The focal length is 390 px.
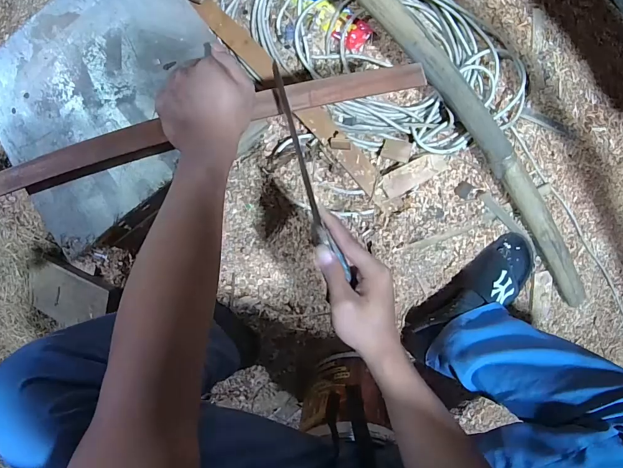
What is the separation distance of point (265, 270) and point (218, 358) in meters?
0.195

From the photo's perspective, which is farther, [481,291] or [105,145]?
[481,291]

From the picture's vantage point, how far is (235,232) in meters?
0.642

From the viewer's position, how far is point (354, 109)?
58.8 cm

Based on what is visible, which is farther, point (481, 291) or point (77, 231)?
point (481, 291)

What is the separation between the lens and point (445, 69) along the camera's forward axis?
0.487 m

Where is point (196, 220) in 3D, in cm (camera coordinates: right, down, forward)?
(-9.3, -1.1, 30.3)

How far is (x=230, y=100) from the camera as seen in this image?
356 mm

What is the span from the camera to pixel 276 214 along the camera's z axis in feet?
2.071

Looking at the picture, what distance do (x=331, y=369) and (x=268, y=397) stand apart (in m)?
0.150

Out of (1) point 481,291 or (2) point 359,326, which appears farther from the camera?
(1) point 481,291

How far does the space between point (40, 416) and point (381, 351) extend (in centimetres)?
31.0

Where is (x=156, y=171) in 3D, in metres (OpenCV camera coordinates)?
(-0.177, -0.071, 0.412)

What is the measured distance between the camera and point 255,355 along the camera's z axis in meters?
0.674

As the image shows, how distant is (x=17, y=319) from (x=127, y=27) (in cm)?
67.5

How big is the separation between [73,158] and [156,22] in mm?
192

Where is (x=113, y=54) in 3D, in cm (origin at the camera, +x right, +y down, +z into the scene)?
(-23.7, -21.7, 38.4)

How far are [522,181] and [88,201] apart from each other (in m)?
0.622

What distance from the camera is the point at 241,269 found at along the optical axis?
65.7cm

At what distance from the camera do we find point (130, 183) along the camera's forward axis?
1.341ft

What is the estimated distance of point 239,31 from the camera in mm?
559
